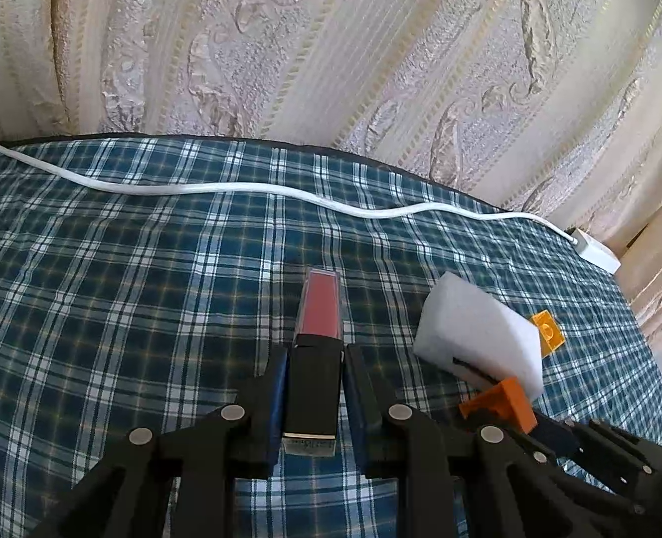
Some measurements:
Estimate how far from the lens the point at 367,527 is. 9.3 centimetres
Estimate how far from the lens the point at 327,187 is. 25.0 centimetres
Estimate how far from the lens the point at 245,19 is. 17.2 centimetres
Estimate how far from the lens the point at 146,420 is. 9.8 centimetres
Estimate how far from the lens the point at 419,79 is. 22.3 centimetres
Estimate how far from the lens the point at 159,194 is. 18.5 centimetres
